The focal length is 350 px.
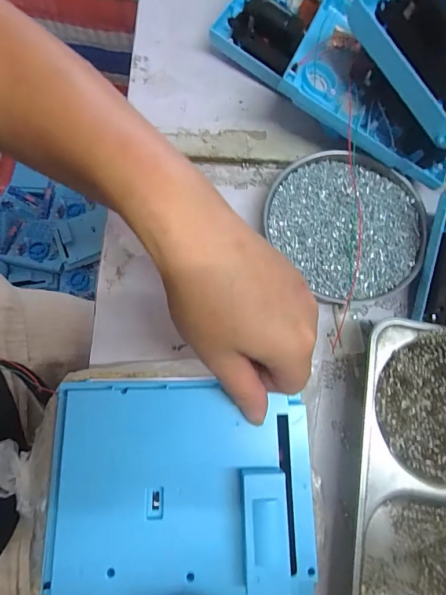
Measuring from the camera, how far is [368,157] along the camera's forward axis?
306mm

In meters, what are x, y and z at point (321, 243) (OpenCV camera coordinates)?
(0.086, -0.047, 0.306)

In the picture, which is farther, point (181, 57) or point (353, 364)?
point (181, 57)

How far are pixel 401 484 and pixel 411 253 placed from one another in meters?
0.175

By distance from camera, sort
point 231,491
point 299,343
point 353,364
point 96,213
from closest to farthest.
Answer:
point 299,343
point 231,491
point 353,364
point 96,213

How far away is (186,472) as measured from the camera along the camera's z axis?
0.212m

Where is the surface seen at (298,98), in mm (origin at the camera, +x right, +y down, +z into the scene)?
(60, -158, 279)

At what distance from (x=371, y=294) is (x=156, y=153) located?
0.201 metres

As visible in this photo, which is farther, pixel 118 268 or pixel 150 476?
pixel 118 268

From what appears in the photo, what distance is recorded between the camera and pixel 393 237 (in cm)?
30.0

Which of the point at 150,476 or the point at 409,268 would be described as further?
the point at 409,268

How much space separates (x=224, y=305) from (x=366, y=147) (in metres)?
0.216

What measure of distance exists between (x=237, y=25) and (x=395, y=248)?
0.246m

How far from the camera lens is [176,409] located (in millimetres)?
221

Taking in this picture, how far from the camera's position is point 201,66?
352 mm

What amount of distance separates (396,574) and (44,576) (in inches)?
9.12

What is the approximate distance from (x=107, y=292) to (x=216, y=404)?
0.462 feet

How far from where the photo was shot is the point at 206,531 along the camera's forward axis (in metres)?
0.204

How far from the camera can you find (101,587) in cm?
19.6

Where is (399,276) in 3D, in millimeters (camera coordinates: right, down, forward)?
(144, -17, 288)

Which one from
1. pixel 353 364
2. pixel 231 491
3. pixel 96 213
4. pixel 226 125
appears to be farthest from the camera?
pixel 96 213

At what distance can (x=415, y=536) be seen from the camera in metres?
0.254

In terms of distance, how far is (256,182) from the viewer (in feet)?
1.083
